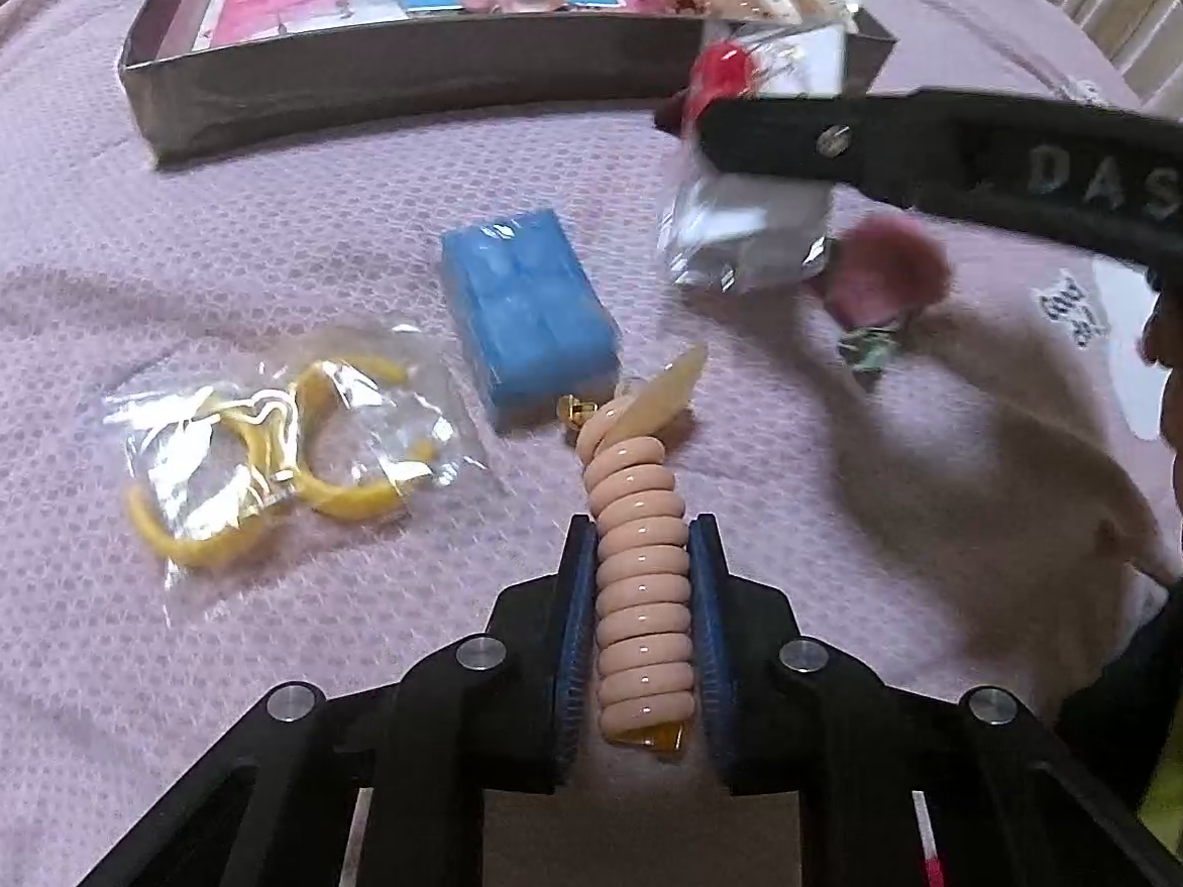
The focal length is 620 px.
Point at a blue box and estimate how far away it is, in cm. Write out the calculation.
Pixel: (530, 316)
Opposite edges: (460, 339), (597, 295)
Apparent span = sqrt((597 - 460)^2 + (339 - 295)^2) = 144 px
Real span ≈ 3.2 cm
Distance = focal length * real span / apparent span = 620 * 3.2 / 144 = 13.8 cm
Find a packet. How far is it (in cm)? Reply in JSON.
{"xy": [747, 190], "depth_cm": 13.6}
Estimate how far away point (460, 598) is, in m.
0.116
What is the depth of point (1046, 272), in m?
0.228
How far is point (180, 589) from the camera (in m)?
0.099
